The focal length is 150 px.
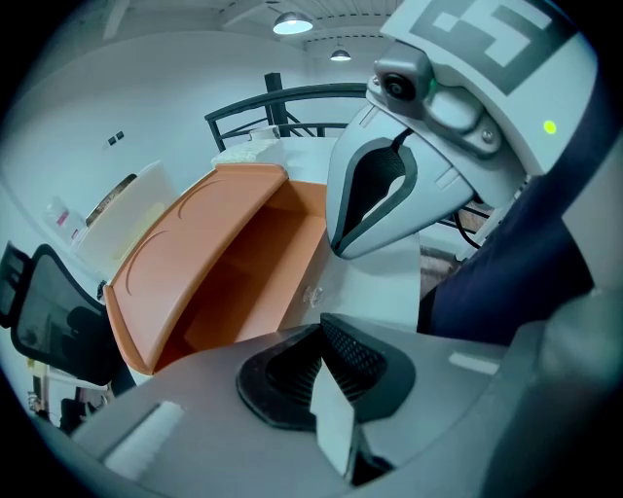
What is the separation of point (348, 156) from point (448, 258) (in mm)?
1432

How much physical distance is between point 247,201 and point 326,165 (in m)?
0.26

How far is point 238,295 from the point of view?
14.7 cm

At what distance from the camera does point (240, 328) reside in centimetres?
12.7

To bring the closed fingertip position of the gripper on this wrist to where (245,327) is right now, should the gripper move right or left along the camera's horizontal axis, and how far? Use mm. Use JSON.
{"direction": "left", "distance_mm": 76}

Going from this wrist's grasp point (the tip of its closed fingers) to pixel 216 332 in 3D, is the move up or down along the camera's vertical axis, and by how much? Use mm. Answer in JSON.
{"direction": "down", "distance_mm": 35}

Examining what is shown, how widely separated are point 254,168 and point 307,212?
0.317ft

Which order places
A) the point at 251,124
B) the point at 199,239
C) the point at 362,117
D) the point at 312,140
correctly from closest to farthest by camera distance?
the point at 362,117
the point at 199,239
the point at 312,140
the point at 251,124

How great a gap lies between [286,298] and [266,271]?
40mm

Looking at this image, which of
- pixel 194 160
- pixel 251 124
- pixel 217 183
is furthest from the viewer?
pixel 194 160

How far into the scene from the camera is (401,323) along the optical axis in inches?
4.84

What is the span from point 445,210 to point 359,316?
0.12 m

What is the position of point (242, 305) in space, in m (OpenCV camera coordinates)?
(-0.075, 0.063, 0.141)

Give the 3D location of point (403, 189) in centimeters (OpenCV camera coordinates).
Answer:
(5.2, -3.4, 7.5)

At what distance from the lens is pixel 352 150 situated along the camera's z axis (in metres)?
0.09

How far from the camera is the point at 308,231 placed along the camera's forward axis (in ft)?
0.65

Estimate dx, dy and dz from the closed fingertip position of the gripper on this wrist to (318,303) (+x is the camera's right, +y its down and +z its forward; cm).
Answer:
(-0.3, 0.5, 3.3)

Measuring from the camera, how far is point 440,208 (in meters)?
0.06

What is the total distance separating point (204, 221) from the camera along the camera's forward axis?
13.5cm

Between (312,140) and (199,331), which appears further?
(312,140)

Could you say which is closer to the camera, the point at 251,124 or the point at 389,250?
the point at 389,250

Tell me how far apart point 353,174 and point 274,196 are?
0.15 meters

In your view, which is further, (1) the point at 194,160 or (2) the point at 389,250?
(1) the point at 194,160

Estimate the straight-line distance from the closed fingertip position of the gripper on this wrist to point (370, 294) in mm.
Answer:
63

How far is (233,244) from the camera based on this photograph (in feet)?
0.62

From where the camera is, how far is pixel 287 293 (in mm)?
150

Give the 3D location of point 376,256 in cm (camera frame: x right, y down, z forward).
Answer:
(7.7, 1.2, 17.2)
